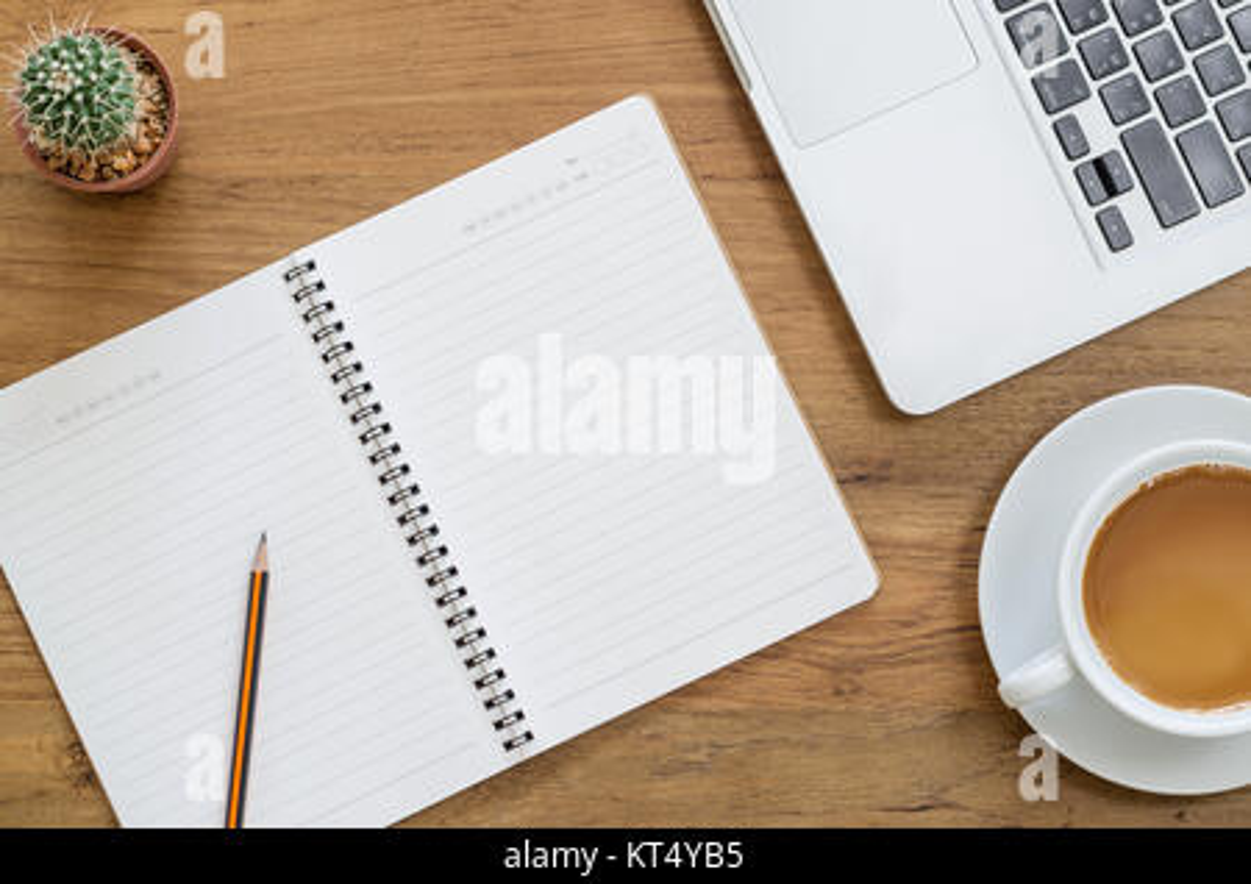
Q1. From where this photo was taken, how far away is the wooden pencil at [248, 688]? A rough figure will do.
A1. 72 cm

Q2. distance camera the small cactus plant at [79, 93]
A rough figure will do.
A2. 67 cm

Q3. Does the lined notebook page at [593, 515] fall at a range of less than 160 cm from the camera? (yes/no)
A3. yes

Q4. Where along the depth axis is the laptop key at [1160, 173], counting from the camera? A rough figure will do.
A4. 69 cm

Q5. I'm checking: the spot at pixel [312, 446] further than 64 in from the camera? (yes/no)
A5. no

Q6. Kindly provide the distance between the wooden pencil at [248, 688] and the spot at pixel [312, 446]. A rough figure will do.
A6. 10 cm

